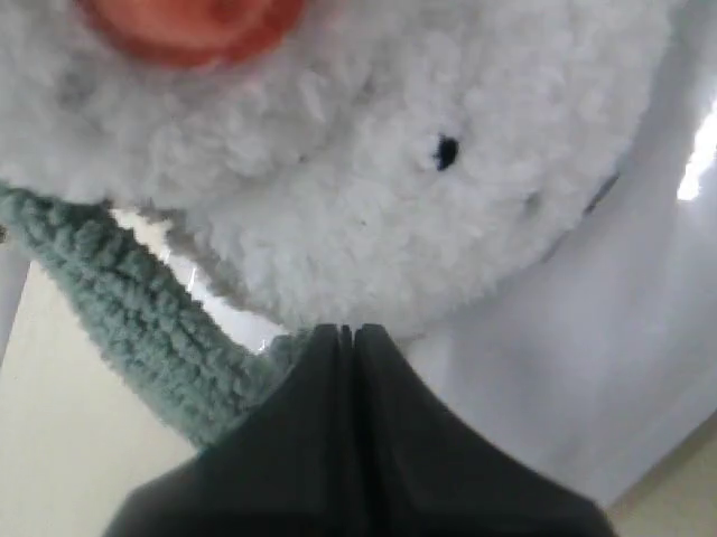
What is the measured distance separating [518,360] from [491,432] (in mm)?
23

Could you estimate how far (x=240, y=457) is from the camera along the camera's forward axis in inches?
2.58

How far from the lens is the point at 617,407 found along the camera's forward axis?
0.147 metres

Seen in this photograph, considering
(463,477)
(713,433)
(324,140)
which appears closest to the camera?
(463,477)

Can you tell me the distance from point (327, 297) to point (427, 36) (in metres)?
0.062

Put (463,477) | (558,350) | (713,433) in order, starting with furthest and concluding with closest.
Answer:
1. (558,350)
2. (713,433)
3. (463,477)

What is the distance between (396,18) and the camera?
10.4 cm

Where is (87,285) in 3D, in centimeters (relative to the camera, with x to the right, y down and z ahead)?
(-6.2, 1.0, 12.8)

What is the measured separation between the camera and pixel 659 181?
6.05 inches

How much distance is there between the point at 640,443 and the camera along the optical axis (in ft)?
0.468

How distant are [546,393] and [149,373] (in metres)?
0.107

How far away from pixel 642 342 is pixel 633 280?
0.056 ft

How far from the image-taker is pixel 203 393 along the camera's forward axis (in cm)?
13.0

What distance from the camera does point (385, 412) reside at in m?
0.080

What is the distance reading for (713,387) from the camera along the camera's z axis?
13.6 cm

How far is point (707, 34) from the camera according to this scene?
155 millimetres

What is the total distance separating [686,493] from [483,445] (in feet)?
0.319

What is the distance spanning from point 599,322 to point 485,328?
1.31 inches

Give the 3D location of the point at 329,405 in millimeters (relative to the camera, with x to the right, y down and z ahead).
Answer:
(-4, 24, 82)

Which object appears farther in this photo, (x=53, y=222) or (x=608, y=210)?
(x=608, y=210)

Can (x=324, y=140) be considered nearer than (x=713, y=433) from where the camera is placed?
Yes

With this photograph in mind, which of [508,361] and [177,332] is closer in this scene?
[177,332]

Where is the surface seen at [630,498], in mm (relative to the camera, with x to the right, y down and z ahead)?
(70, 65, 142)
